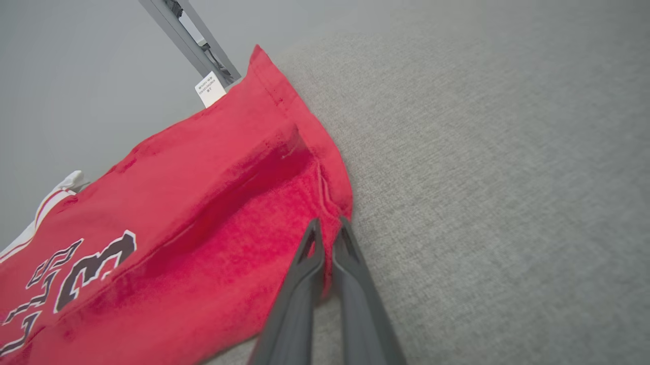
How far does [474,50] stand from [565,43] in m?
0.04

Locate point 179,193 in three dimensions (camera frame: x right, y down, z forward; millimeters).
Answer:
(-99, -6, 169)

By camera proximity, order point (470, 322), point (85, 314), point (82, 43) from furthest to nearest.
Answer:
point (82, 43), point (85, 314), point (470, 322)

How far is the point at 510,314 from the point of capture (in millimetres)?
73

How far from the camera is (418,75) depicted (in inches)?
5.82

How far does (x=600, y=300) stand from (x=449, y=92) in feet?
0.35

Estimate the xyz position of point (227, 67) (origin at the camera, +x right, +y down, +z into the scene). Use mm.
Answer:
(-219, -304, 560)

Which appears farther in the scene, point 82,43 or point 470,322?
point 82,43

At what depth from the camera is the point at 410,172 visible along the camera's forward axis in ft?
0.37

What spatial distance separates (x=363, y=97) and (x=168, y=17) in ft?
1.76

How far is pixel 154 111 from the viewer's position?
56.0 centimetres

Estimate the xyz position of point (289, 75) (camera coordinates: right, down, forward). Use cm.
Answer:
(-3.2, -11.3, 22.3)

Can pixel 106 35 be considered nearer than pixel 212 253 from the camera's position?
No

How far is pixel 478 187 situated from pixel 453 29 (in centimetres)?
13.0

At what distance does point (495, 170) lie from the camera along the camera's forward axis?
0.324ft

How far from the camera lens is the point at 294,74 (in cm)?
22.0

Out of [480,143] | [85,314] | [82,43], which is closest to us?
[480,143]

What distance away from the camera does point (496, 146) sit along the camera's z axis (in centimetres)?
10.4

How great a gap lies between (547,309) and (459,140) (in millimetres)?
73

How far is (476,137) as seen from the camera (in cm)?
11.0

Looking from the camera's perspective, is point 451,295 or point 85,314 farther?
point 85,314

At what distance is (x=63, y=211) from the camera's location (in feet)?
0.80

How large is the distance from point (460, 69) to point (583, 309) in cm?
12.6
